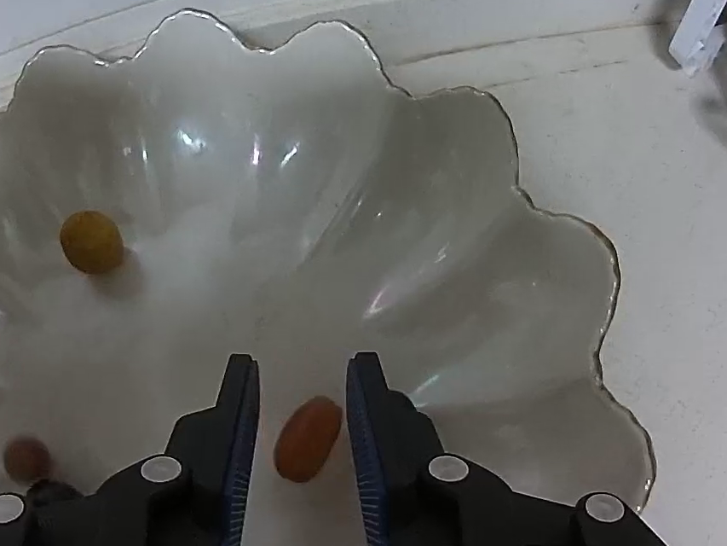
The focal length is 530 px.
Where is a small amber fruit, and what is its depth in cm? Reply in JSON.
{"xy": [92, 243], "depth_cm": 19.8}
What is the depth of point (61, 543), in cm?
6.1
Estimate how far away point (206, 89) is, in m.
0.20
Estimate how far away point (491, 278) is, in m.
0.16
